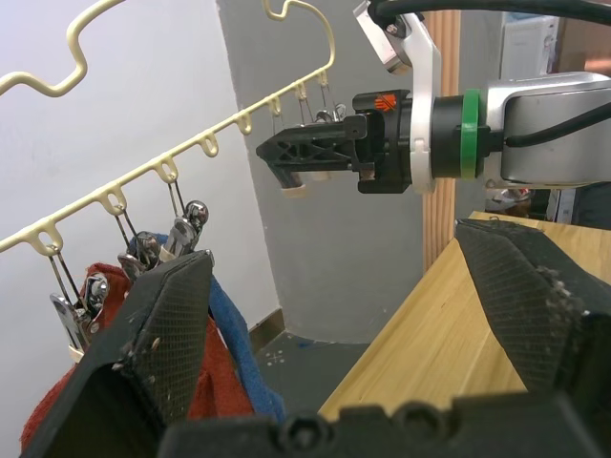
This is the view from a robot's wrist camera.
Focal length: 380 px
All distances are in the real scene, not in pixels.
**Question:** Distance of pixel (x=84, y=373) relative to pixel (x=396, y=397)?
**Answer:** About 341 millimeters.

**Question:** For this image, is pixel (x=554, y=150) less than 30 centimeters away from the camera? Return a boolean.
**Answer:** true

